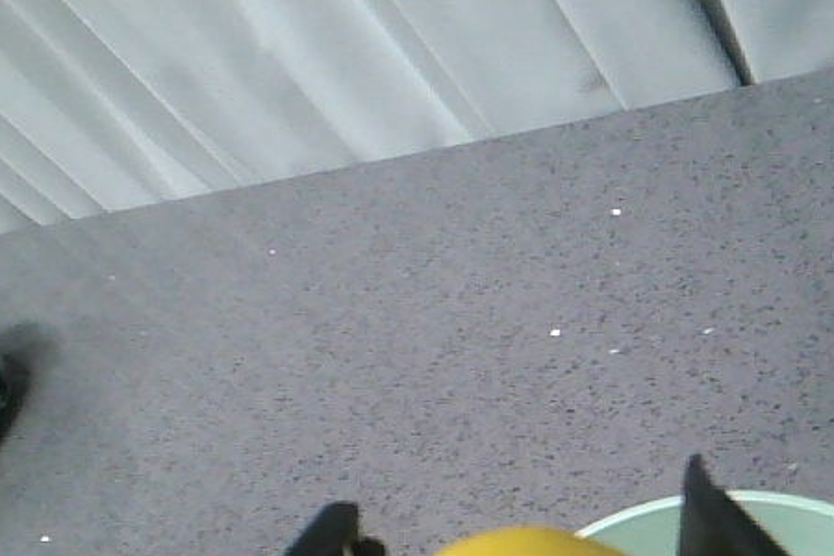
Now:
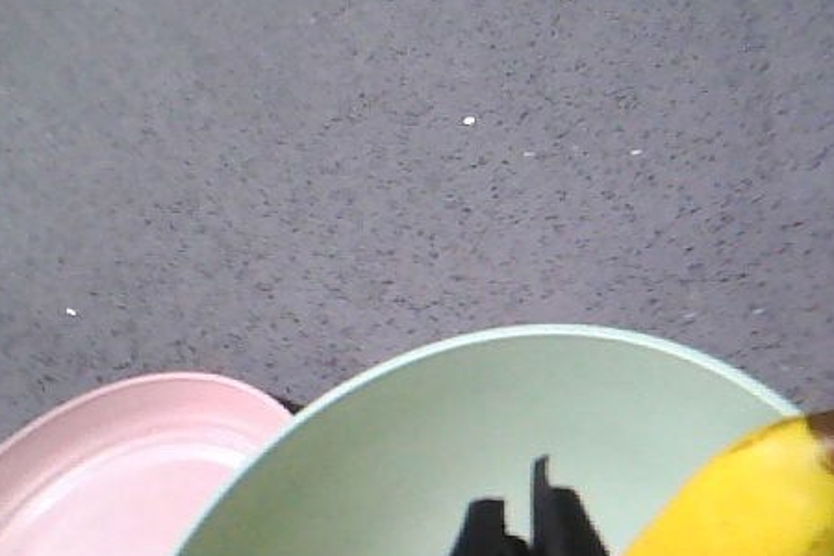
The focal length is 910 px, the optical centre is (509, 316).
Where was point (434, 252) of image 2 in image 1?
[550, 455]
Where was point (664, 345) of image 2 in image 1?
[770, 498]
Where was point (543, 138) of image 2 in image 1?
[624, 334]
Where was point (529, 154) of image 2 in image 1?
[614, 351]
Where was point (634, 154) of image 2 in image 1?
[707, 333]
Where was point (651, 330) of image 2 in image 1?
[761, 487]
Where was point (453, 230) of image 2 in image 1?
[562, 431]
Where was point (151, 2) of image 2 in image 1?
[266, 289]
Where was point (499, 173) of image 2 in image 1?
[592, 373]
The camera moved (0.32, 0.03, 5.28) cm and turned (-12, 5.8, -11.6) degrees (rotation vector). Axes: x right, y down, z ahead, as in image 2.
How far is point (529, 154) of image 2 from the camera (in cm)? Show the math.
In image 1: (614, 351)
Lens distortion: small
Corrected for the turn = (614, 351) rotated by (12, -5.8, 11.6) degrees = (533, 172)
Disparity in y = 172 − 154 = 18 px
Pixels from centre = 172 − 316 = -144 px
Depth = (focal length × move down − pixels from centre × move ahead) / disparity = (910 × 0.03 − (-144) × 5.28) / 18 = (27.3 − (-760.32)) / 18 = 787.62 / 18 = 43.8 cm
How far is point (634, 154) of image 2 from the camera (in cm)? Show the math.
In image 1: (707, 333)
Lens distortion: small
Corrected for the turn = (707, 333) rotated by (12, -5.8, 11.6) degrees = (627, 173)
Disparity in y = 173 − 154 = 19 px
Pixels from centre = 173 − 316 = -143 px
Depth = (focal length × move down − pixels from centre × move ahead) / disparity = (910 × 0.03 − (-143) × 5.28) / 19 = (27.3 − (-755.04)) / 19 = 782.34 / 19 = 41.2 cm
